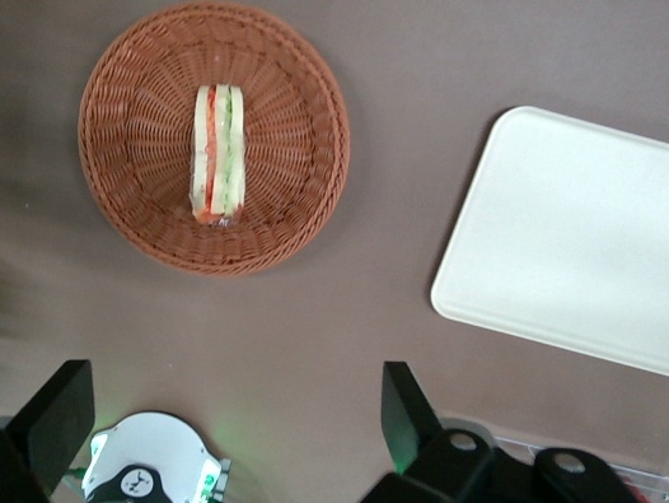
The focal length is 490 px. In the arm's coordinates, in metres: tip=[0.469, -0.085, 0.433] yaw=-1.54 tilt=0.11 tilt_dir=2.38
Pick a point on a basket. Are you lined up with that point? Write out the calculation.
Basket: pixel (186, 47)
Where the gripper would land: (294, 167)
Error right in the image ≈ -0.118 m
Error up in the image ≈ 0.133 m
Image right, in the arm's axes = (cos(yaw), sin(yaw)) = (cos(-1.54), sin(-1.54)) = (0.031, -1.000)
Image up, in the arm's axes = (-sin(yaw), cos(yaw)) = (1.000, 0.031)
Move = error right × image right + error up × image up = -0.118 × (0.031, -1.000) + 0.133 × (1.000, 0.031) = (0.129, 0.122) m
New position = tip + move = (0.469, -0.085) + (0.129, 0.122) = (0.598, 0.037) m
Length of the move = √(0.129² + 0.122²) = 0.178 m
Lined up (within 0.02 m)? 0.178 ≥ 0.02, so no
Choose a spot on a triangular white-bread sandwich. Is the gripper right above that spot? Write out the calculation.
Triangular white-bread sandwich: pixel (219, 177)
Where the gripper would land: (294, 167)
Error right in the image ≈ -0.070 m
Error up in the image ≈ 0.003 m
Image right, in the arm's axes = (cos(yaw), sin(yaw)) = (cos(-1.54), sin(-1.54)) = (0.031, -1.000)
Image up, in the arm's axes = (-sin(yaw), cos(yaw)) = (1.000, 0.031)
Move = error right × image right + error up × image up = -0.070 × (0.031, -1.000) + 0.003 × (1.000, 0.031) = (0.001, 0.070) m
New position = tip + move = (0.469, -0.085) + (0.001, 0.070) = (0.470, -0.015) m
Length of the move = √(0.001² + 0.070²) = 0.070 m
Lined up (within 0.02 m)? 0.070 ≥ 0.02, so no
